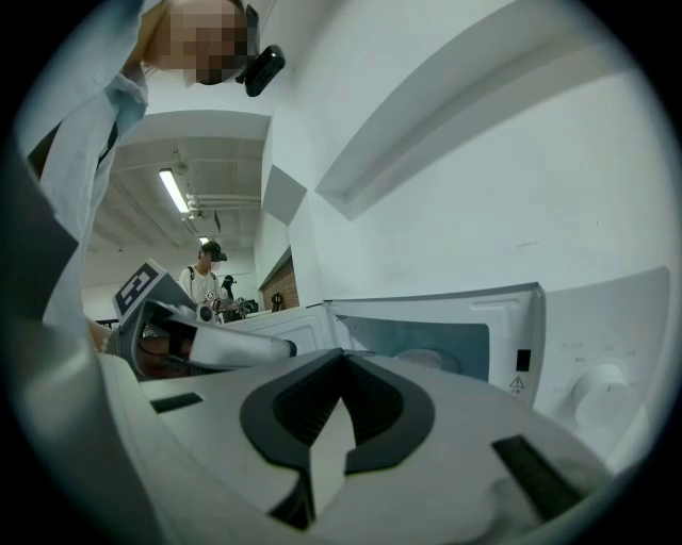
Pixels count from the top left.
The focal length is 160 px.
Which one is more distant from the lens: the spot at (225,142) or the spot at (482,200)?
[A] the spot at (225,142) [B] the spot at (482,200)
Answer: [A] the spot at (225,142)
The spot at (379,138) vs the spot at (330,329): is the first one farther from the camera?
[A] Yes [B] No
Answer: [A] Yes
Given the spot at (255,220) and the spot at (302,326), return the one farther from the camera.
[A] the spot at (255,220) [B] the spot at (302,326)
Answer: [A] the spot at (255,220)
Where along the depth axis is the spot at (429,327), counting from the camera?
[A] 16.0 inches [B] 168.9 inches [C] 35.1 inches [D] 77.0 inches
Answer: [A] 16.0 inches
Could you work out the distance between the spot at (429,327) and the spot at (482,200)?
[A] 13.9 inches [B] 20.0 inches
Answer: [A] 13.9 inches
